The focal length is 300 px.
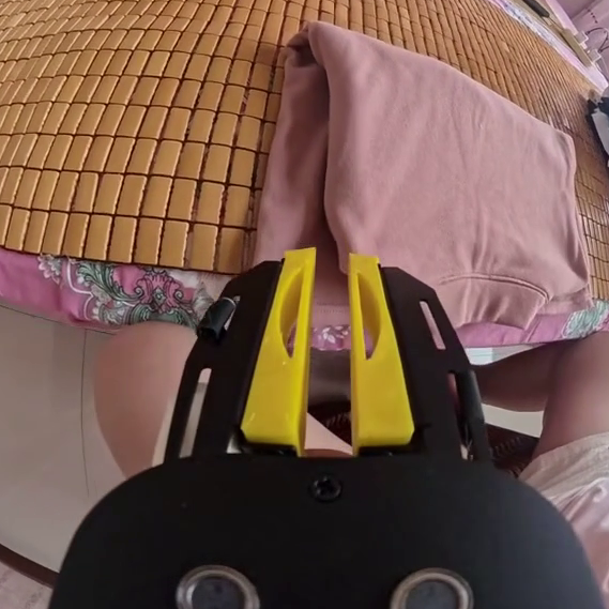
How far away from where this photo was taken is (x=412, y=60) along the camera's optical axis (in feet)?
0.91

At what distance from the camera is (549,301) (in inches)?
13.12

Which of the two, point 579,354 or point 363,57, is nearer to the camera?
point 363,57

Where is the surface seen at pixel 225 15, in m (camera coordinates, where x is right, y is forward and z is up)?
(-0.128, 0.291, 0.394)

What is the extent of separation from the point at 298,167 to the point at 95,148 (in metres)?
0.22

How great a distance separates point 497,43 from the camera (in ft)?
1.50

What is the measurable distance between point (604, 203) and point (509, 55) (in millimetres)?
459

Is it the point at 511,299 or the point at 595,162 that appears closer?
the point at 511,299

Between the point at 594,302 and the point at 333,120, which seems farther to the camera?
the point at 594,302

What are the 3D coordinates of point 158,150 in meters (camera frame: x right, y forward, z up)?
(-0.154, 0.264, 0.149)

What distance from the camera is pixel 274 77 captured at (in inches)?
11.77

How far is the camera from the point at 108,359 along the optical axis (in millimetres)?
248

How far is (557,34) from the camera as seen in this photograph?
2.012 feet

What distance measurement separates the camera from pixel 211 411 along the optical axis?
0.232 ft

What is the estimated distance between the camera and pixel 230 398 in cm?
7.3

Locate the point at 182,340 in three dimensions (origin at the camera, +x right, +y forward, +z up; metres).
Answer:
(-0.110, 0.264, -0.035)

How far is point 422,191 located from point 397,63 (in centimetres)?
16.7

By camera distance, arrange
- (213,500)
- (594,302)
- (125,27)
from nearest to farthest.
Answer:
(213,500), (125,27), (594,302)

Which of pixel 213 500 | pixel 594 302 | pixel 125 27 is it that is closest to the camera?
pixel 213 500

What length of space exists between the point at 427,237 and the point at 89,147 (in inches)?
14.75

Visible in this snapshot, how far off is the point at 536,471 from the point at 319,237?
1.476 feet

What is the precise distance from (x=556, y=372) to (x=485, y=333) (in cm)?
31.7

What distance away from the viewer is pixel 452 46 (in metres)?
0.41
